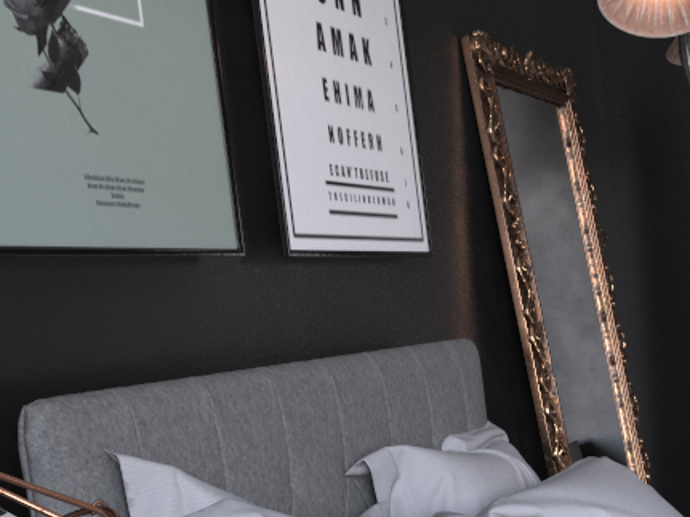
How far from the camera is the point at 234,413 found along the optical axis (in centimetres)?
252

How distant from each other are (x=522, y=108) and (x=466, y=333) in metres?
0.94

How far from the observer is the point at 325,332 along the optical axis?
323cm

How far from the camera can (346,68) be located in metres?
3.40

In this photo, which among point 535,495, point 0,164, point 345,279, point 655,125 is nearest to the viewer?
point 0,164

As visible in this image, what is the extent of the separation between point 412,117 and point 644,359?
7.39 feet

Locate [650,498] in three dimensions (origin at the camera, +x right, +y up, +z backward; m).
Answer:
(0.65, -0.51, -2.95)

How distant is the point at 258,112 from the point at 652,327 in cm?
290

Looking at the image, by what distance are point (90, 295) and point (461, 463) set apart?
913mm

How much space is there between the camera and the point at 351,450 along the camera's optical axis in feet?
9.45

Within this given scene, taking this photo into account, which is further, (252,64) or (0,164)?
(252,64)

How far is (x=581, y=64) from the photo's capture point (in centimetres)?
544

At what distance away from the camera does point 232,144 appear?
9.75 feet

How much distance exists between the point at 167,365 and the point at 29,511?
0.47 meters

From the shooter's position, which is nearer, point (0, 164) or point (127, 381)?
point (0, 164)

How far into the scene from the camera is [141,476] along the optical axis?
2149mm

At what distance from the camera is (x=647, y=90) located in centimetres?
558

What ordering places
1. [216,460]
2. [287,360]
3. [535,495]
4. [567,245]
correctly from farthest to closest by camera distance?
1. [567,245]
2. [287,360]
3. [535,495]
4. [216,460]

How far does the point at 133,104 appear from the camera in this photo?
2.58 metres

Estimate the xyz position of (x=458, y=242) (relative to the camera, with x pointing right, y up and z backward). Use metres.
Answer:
(0.32, 0.05, -4.04)

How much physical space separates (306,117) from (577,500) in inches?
40.5

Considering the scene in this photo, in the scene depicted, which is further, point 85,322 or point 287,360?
point 287,360

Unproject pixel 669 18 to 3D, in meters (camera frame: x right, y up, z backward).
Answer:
(0.87, 0.64, -3.79)
